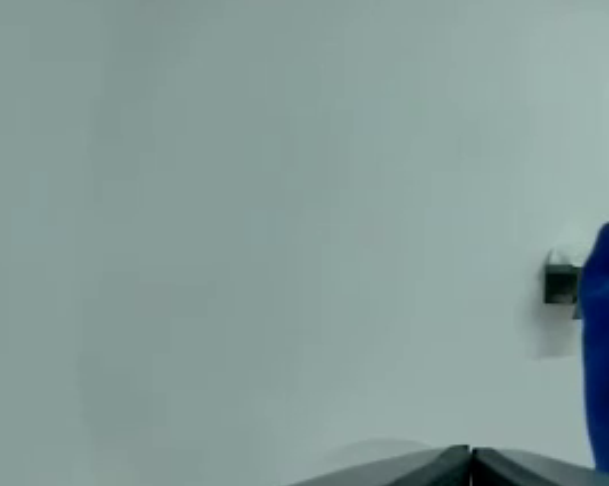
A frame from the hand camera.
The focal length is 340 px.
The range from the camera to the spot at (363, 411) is 676 millimeters.
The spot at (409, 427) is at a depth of 666 millimeters.
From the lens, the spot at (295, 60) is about 762 millimeters away.
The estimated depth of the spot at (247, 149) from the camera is 742 millimeters.
